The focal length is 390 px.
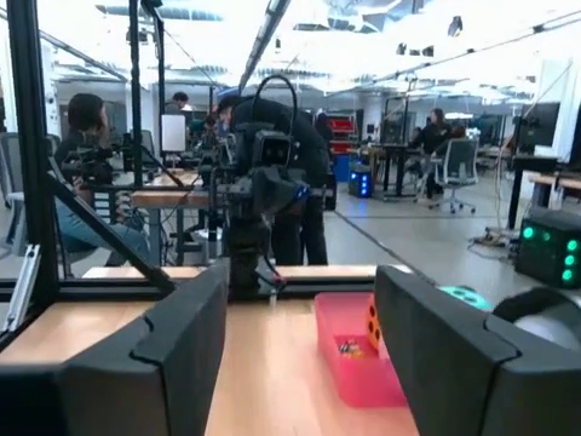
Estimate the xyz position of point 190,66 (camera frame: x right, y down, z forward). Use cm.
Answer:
(-124.5, -189.4, 481.2)

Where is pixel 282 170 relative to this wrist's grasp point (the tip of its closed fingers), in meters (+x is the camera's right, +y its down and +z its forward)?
(-0.016, -0.085, 0.445)

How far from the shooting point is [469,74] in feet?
17.04

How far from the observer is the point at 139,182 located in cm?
206.6

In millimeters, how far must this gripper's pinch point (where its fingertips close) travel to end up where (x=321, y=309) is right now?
518

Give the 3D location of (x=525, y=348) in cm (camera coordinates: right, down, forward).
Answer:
(3.7, 2.1, 6.4)

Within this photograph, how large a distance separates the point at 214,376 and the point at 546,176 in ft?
13.52

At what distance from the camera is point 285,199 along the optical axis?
52.0 centimetres

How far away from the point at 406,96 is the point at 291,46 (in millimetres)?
1682

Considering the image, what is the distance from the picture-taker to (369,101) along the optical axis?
548.5 centimetres

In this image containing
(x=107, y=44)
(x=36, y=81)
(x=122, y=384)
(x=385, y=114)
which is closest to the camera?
(x=122, y=384)

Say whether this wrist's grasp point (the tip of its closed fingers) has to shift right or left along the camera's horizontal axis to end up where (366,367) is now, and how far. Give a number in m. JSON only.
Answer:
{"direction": "right", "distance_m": 0.080}

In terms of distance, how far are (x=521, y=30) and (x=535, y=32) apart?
6.66 inches

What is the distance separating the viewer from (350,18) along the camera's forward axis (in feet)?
16.28

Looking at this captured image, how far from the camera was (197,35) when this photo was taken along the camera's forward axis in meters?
4.69

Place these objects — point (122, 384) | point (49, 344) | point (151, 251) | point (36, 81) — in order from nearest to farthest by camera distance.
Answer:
point (122, 384) < point (49, 344) < point (36, 81) < point (151, 251)

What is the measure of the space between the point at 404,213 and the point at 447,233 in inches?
29.93

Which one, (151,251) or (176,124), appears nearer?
(151,251)

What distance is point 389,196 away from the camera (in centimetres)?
582.7

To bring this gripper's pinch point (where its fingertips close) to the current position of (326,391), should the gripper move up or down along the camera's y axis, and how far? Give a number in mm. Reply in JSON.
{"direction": "down", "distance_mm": 195}

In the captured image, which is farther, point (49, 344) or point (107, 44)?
point (107, 44)

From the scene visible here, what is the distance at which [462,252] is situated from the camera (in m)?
3.89

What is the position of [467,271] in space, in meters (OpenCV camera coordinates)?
(1.475, 0.447, 3.357)

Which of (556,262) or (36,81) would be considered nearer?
(36,81)

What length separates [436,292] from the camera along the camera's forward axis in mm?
88

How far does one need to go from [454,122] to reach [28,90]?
5.52 meters

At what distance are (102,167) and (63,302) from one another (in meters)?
1.43
